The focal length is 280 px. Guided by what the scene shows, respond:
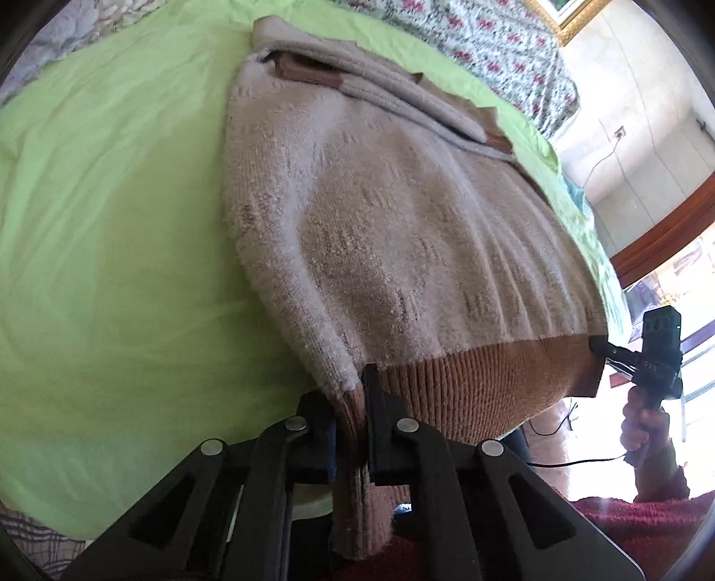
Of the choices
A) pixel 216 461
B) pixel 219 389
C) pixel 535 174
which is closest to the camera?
pixel 216 461

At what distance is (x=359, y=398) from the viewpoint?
0.317 feet

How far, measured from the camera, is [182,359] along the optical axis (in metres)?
0.096

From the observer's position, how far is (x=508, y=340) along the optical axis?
0.554ft

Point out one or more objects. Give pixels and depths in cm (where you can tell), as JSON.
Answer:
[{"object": "beige knit sweater", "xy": [393, 215], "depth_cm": 17.6}, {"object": "green bed sheet", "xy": [111, 224]}]

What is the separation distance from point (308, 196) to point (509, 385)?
6.78 inches

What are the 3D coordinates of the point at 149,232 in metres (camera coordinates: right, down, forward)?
(-0.100, -0.033, 0.106)

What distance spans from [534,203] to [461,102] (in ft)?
0.931

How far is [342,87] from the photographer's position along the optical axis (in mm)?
231

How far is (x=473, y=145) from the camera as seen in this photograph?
0.325 m

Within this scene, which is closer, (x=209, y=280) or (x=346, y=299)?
(x=209, y=280)

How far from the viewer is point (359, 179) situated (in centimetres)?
17.9

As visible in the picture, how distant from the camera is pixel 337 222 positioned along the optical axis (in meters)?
0.152

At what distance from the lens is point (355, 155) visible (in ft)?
0.629

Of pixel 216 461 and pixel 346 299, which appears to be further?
pixel 346 299

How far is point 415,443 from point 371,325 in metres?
0.071

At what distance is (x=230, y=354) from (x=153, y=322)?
1.47 inches

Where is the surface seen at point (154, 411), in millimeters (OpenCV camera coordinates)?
(-80, 45, 83)
